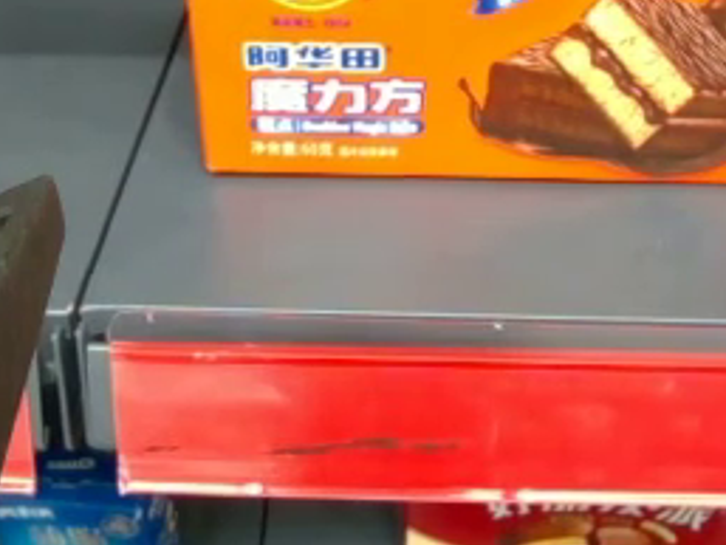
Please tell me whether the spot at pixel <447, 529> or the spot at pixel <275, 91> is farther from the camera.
The spot at pixel <447, 529>

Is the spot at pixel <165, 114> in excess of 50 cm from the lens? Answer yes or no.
No

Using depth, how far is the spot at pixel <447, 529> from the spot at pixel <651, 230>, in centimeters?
About 40.5 cm

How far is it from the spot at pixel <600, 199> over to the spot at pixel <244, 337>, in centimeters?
About 11.2 cm

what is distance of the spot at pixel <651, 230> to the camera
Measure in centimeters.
About 26.0 cm

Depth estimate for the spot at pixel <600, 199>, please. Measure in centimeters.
About 27.0 cm

